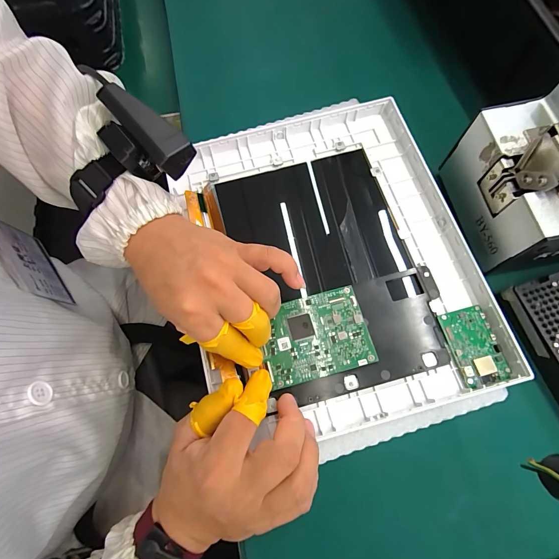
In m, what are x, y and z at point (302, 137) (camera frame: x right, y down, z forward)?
(0.026, -0.160, 0.356)

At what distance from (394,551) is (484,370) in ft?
0.52

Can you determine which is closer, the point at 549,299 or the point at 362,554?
the point at 362,554

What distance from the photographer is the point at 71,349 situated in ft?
0.89

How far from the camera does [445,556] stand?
0.726ft

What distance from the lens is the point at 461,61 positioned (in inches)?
19.72

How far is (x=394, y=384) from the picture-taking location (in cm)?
24.9

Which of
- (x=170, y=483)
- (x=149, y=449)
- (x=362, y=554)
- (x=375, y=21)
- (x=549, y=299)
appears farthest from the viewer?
(x=375, y=21)

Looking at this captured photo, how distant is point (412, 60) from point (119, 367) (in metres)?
0.57

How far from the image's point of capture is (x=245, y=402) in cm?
20.8

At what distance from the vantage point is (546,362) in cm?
25.6

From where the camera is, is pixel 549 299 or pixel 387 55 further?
pixel 387 55

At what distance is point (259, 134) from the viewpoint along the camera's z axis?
1.102 feet

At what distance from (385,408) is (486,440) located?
3.39 inches

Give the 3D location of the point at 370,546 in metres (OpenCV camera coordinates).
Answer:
(0.070, 0.209, 0.225)

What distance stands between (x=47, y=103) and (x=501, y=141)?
1.138ft

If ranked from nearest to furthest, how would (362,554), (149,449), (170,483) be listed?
(170,483) → (362,554) → (149,449)

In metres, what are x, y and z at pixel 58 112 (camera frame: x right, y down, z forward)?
(-0.158, -0.118, 0.219)

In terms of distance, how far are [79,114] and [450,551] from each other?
42.5 centimetres

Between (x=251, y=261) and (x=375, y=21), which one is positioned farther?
(x=375, y=21)

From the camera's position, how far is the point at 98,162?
0.22 m

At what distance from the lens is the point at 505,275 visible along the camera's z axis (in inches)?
11.68
